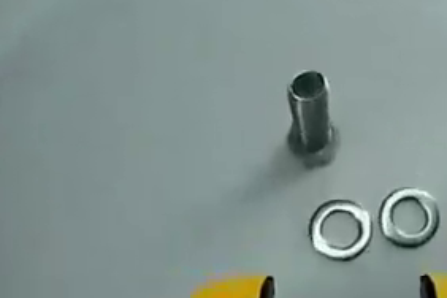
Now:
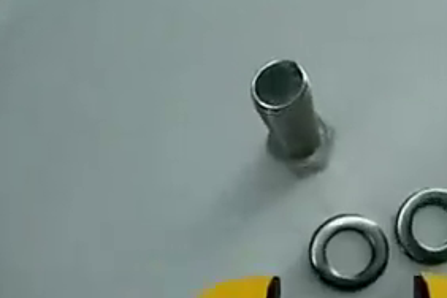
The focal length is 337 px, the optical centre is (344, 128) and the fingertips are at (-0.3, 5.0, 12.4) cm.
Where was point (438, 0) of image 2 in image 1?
[436, 41]
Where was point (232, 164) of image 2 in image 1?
[250, 152]
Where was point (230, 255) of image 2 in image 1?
[239, 234]
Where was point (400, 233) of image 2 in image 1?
[383, 220]
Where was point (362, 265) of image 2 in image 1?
[350, 241]
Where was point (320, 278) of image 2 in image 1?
[315, 250]
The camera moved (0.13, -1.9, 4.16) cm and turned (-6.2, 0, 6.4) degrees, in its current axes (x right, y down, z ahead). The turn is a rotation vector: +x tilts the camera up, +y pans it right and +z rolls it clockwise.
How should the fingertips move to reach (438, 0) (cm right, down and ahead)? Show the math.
Same point in image 1: (436, 41)
Lens distortion: too large to triangulate
Depth by eye ≈ 19.4 cm
Right of the camera ≈ 5.9 cm
Down from the camera ≈ -8.0 cm
From the fingertips = (right, down, depth) − fingertips = (5.9, -8.0, 19.4) − (-0.3, 5.0, 12.4) = (6.2, -13.0, 7.0) cm
Would closing now pinch that exact spot? no
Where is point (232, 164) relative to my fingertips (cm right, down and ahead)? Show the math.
Same point in image 1: (250, 152)
Lens distortion: small
Without the rotation = (250, 152) rotated by (6.2, 0, -6.4) degrees = (252, 126)
Parallax in y = 126 − 164 = -38 px
Pixels from centre = 126 − 128 = -2 px
Depth = (focal length × move down − pixels from centre × move ahead) / parallax = (337 × (-1.9) − (-2) × 4.16) / (-38) = (-640.3 − (-8.32)) / (-38) = -631.98 / (-38) = 16.6 cm
Right of the camera ≈ -5.8 cm
Down from the camera ≈ 1.8 cm
From the fingertips = (right, down, depth) − fingertips = (-5.8, 1.8, 16.6) − (-0.3, 5.0, 12.4) = (-5.5, -3.2, 4.2) cm
Would closing now pinch that exact spot? no
